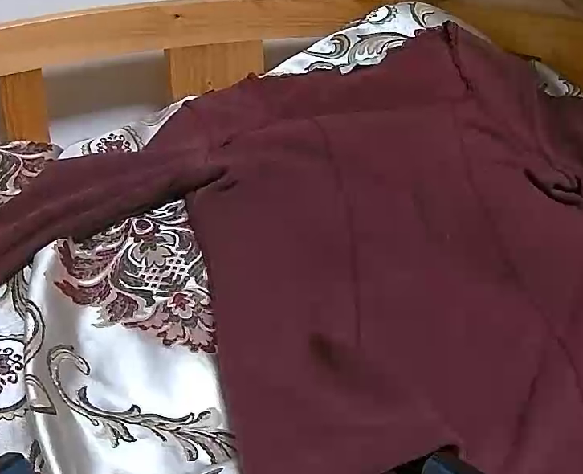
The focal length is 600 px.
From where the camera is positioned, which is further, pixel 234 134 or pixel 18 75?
pixel 18 75

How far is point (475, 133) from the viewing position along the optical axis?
46.2 cm

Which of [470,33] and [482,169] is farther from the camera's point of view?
[470,33]

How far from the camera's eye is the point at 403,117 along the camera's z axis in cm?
49.0

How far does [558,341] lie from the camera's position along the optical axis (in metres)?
0.265

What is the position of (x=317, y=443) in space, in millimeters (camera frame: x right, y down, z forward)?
(13, 90, 254)

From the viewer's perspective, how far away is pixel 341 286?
33.6cm

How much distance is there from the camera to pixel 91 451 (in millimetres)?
268

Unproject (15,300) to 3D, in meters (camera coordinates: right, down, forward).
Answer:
(-0.186, 0.040, 0.376)

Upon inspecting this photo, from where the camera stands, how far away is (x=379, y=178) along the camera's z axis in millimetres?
440

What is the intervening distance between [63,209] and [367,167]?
23.1cm

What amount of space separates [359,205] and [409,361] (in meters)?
0.159

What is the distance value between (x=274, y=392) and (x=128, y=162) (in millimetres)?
247

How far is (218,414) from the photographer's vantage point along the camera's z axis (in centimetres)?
29.5

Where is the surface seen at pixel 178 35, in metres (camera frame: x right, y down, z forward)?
(-0.120, -0.225, 0.633)

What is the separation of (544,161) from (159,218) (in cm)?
29.7

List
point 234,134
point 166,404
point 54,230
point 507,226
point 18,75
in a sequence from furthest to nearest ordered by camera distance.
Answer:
point 18,75
point 234,134
point 54,230
point 507,226
point 166,404

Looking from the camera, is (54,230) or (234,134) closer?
(54,230)

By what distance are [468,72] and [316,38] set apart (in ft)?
0.763

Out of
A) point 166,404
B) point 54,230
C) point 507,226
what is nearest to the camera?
point 166,404

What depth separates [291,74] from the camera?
22.83 inches

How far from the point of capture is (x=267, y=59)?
27.01 inches

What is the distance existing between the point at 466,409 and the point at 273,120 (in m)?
0.333
